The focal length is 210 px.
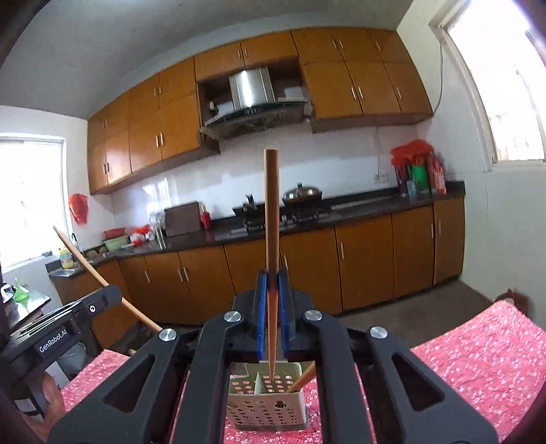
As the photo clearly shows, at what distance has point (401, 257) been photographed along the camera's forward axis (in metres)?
1.324

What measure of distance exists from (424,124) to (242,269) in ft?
7.053

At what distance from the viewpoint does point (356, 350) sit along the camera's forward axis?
61 mm

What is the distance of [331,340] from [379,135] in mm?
2171

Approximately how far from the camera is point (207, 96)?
1712 mm

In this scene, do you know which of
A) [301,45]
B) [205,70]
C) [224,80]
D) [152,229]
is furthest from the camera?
[152,229]

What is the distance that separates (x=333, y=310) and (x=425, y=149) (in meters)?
1.626

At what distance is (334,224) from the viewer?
4.412 feet

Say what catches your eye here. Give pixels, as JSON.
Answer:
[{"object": "holder", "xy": [270, 406]}]

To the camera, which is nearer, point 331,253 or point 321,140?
point 331,253

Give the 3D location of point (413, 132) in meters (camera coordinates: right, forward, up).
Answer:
(1.468, 1.692, 0.933)

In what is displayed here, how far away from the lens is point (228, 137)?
1.875 metres

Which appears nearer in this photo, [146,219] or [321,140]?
[321,140]

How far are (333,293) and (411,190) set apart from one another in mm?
1094

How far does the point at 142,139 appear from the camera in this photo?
1617 millimetres

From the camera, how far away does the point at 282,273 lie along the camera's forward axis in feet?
0.370

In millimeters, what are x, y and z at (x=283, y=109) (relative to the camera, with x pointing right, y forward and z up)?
(82, 1429, 843)

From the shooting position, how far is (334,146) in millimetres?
1825
